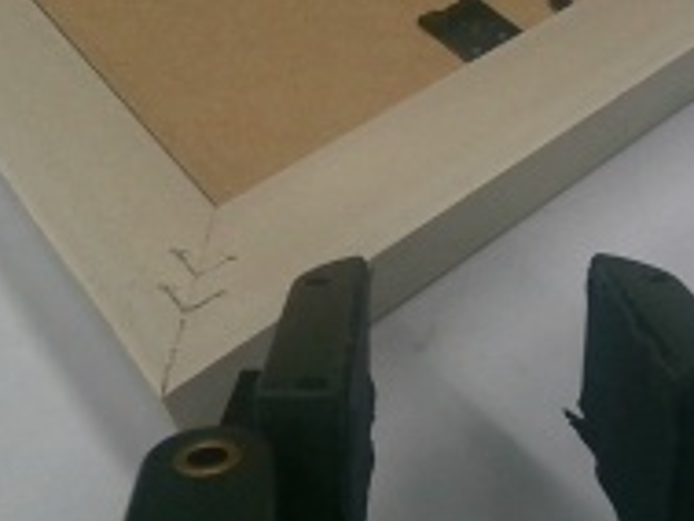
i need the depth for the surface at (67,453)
Depth: 124 mm.

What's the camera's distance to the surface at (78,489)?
The surface at (78,489) sits about 121 mm away.

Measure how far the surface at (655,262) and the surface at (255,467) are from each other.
99 mm or so.

